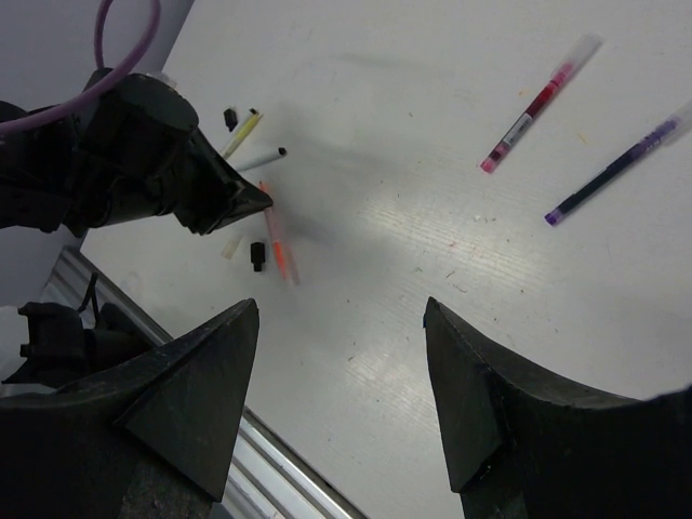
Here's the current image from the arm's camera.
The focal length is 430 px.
distance from camera to the surface at (414, 346), in cm? Number only.
Answer:
38.3
Would you say the surface at (146, 240) is behind the black pen cap at (256, 255), depth-wise, from the camera's view?
Answer:
Yes.
how far between the surface at (189, 452) and the black pen cap at (256, 255)
Report lengths in cm. Number only.
Answer:
41.4
If I drew a straight line from the yellow pen at (243, 132) to the surface at (193, 382), how long would it be, in cm? Number only.
Answer:
51.6
Estimate the distance from the camera to the yellow pen at (243, 132). Report lengths in cm. Number only.
Answer:
55.7
From this vantage point, how far off is the surface at (285, 69), in cm? Number only.
Answer:
54.9
What's the as-the-crow-flies distance from the surface at (146, 240) to the surface at (376, 271), in cm? Number only.
Answer:
39.0
Say how much deeper the surface at (376, 271) sits than the surface at (189, 452). Report lengths in cm. Number only.
Answer:
32.9
